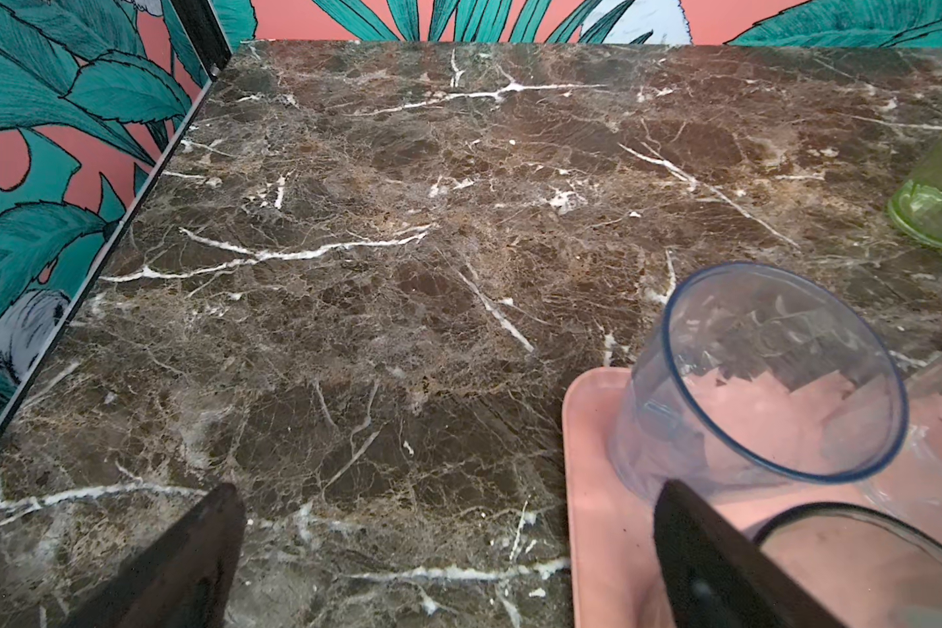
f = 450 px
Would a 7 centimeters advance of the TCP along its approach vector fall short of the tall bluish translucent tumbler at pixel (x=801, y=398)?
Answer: yes
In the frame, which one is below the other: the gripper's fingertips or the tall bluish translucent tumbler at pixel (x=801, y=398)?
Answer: the gripper's fingertips
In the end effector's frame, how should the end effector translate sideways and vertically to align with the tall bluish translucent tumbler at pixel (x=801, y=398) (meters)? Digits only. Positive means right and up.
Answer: [0.165, -0.058]
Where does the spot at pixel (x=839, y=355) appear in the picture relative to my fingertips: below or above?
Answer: above
